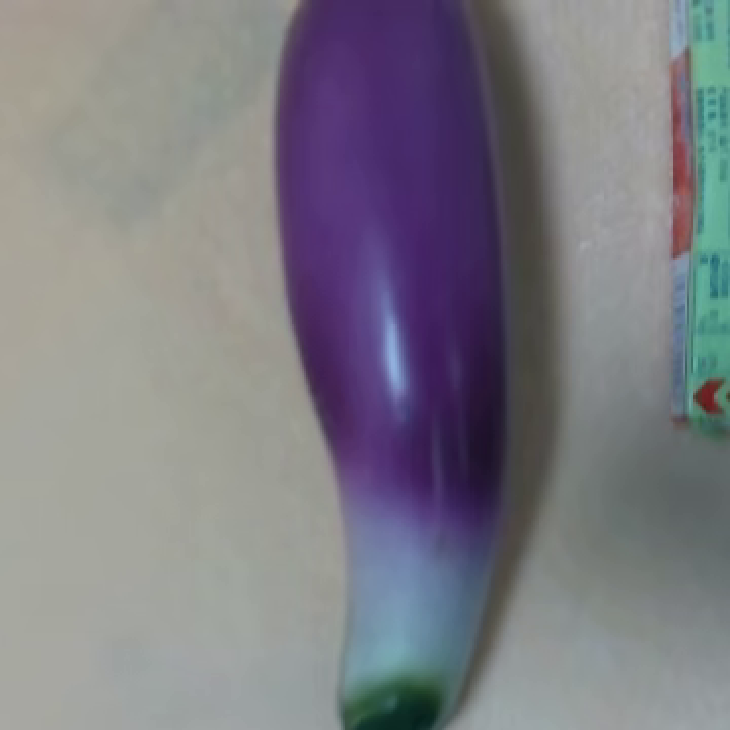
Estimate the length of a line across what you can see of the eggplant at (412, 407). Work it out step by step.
Physical size: about 3.3 cm
Endpoints: (319, 415), (505, 401)
Apparent size = sqrt((505 - 319)^2 + (415 - 401)^2) = 187 px
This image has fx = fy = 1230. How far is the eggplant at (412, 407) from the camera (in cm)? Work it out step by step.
Depth = focal length * physical size / apparent size = 1230 * 3.3 / 187 = 21.7 cm
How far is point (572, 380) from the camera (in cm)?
24.7
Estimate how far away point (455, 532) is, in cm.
21.7
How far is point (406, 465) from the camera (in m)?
0.213
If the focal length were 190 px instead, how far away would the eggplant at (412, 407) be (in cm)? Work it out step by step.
Depth = focal length * physical size / apparent size = 190 * 3.3 / 187 = 3.4 cm
